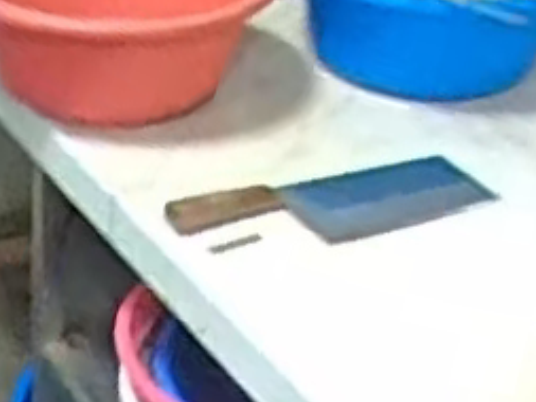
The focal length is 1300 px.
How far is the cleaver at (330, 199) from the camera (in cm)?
113.1
